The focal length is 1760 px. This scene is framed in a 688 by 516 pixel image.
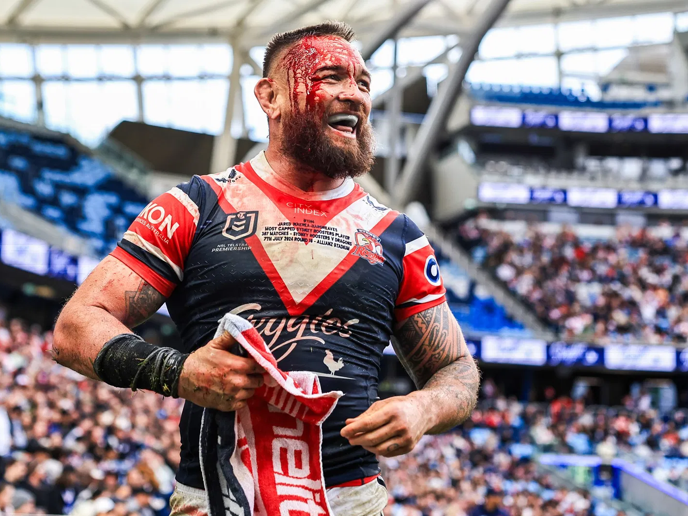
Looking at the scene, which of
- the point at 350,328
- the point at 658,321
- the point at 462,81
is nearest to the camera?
the point at 350,328

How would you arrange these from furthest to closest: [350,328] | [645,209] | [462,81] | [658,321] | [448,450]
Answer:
[645,209] > [658,321] > [462,81] > [448,450] > [350,328]

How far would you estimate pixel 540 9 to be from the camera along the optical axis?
2755 inches

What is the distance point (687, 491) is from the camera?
3282cm

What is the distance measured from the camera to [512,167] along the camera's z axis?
6454 cm

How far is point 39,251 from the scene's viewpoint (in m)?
37.1

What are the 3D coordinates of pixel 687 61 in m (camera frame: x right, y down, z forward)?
(14.15, -8.10, 72.39)

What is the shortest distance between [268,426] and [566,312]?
170 feet

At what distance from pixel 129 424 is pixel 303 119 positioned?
20124 mm

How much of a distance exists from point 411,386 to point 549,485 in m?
23.7

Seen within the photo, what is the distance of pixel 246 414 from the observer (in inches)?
163

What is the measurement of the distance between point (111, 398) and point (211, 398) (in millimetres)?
22621

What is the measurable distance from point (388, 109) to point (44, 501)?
48.1 meters

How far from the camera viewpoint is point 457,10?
64735mm

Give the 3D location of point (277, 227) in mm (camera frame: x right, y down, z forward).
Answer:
(-173, -79, 4583)

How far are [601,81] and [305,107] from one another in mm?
70152

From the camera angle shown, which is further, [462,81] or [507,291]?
[507,291]

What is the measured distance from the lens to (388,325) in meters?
4.77

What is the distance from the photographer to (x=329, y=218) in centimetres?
473

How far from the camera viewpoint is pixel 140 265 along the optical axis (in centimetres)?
444

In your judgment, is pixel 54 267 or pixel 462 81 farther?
pixel 462 81

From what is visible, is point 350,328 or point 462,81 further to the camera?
point 462,81

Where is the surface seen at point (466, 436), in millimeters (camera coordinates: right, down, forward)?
(2847, 4147, 40896)
